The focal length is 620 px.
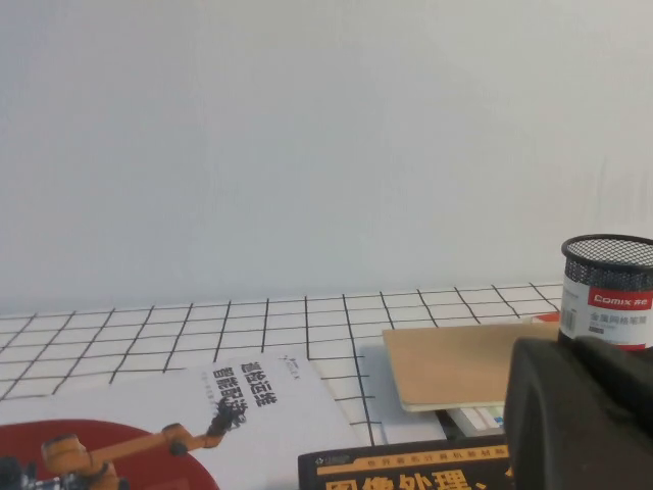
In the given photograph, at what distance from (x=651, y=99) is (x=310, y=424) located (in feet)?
1.814

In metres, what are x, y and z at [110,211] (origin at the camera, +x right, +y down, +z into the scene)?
(-0.244, -0.048, 0.722)

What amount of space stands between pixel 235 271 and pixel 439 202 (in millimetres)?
265

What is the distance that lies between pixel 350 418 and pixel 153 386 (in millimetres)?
190

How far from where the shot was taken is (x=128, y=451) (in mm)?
481

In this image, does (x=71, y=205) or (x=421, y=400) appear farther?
(x=71, y=205)

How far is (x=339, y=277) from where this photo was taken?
0.782 m

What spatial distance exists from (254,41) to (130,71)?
13.8 centimetres

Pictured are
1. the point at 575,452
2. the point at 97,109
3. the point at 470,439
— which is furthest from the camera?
the point at 97,109

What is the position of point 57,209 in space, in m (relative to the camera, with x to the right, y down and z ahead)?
(-0.303, -0.050, 0.718)

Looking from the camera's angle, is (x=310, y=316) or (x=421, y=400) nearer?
(x=421, y=400)

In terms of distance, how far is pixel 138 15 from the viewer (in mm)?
652

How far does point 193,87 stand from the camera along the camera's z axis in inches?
26.83

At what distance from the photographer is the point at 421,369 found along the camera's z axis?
543 mm

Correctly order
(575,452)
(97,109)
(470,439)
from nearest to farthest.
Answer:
(575,452) < (470,439) < (97,109)

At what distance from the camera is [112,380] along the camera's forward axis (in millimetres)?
591

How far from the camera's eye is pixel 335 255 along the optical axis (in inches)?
30.36

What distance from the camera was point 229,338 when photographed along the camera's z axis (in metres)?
0.674

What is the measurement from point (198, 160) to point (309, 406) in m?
0.324

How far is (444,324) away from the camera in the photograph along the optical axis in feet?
2.274

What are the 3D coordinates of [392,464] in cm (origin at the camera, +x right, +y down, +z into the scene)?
(4.6, 13.7, 40.2)

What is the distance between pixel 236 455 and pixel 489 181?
1.499ft
